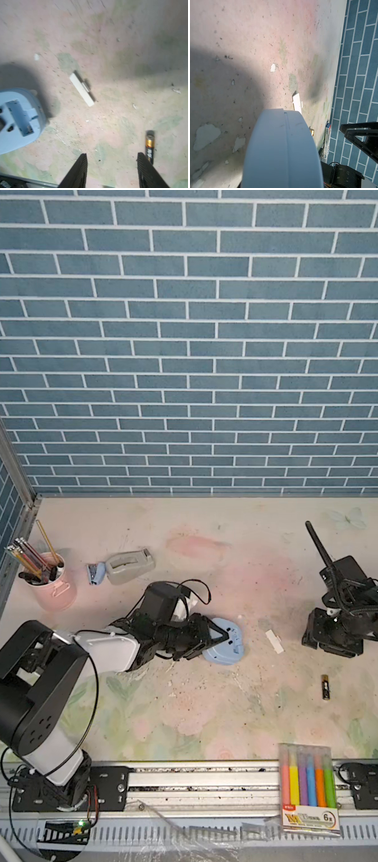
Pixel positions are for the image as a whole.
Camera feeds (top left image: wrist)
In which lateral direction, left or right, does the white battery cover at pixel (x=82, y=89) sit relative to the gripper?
Left.
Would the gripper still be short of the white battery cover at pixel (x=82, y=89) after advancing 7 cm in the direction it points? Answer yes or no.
Yes.
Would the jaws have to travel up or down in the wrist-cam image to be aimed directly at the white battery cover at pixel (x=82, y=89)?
Up.
